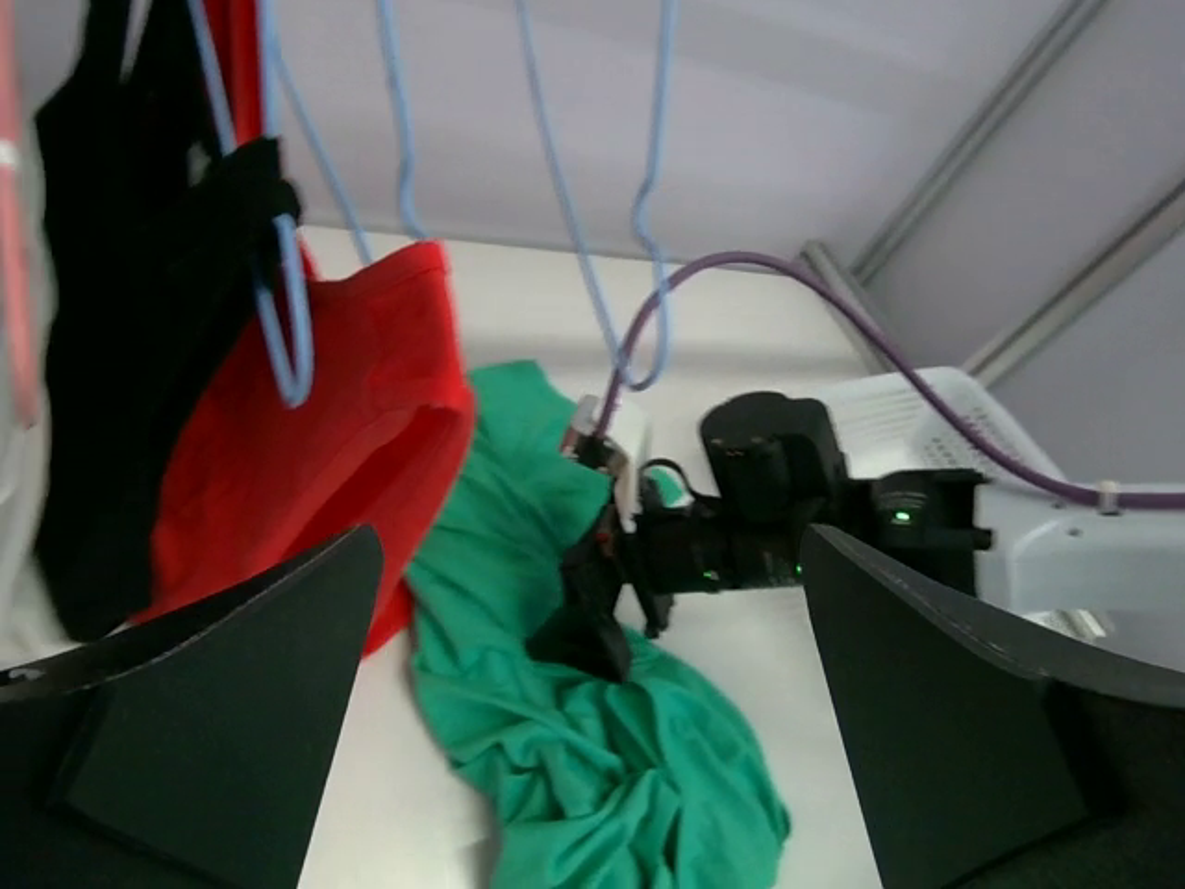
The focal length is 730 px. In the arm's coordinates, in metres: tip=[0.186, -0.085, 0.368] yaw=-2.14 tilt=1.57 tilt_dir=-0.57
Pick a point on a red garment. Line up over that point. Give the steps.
Red garment: at (265, 480)
Spot straight below the gripper: (373, 862)
Error right in the image ≈ -0.096 m
Error up in the image ≈ 0.127 m
Image right, in the arm's axes = (cos(yaw), sin(yaw)) = (cos(-2.14), sin(-2.14)) = (-0.539, -0.842)
Image up, in the arm's axes = (-sin(yaw), cos(yaw)) = (0.842, -0.539)
Move = error right × image right + error up × image up = -0.096 × (-0.539, -0.842) + 0.127 × (0.842, -0.539) = (0.159, 0.012) m
New position = tip + move = (0.186, -0.085) + (0.159, 0.012) = (0.345, -0.073) m
Length of the move = √(0.159² + 0.012²) = 0.159 m
Lined up already (within 0.02 m)? 0.159 ≥ 0.02, so no
